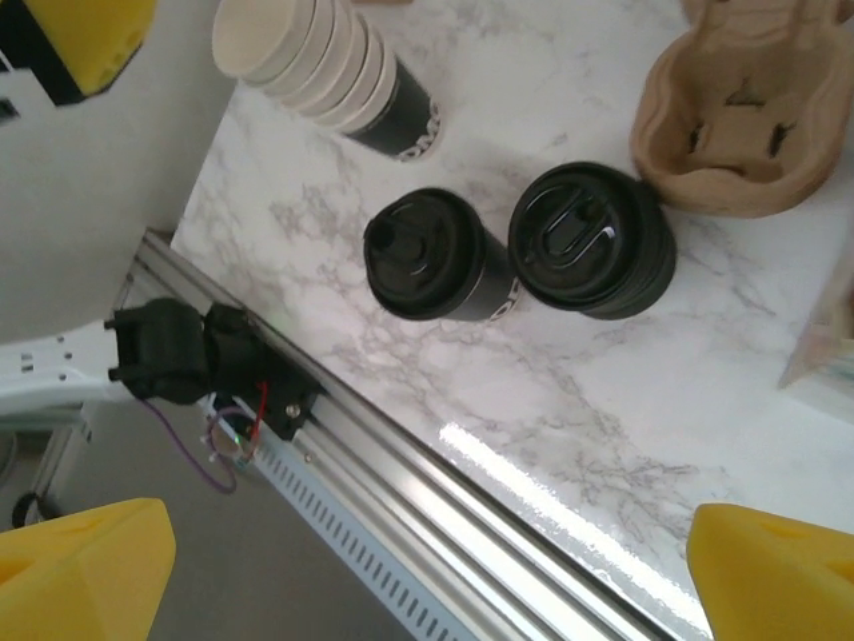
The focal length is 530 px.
- Width of the round black lid near (574, 226) please. Use millimetres.
= 77
- I want to know how far the round black lid near (574, 226) is from the brown cup carrier near (745, 107). Use millimetres.
= 141
- I want to know how far the round black lid near (574, 226) is from the camera. Use millimetres.
= 299
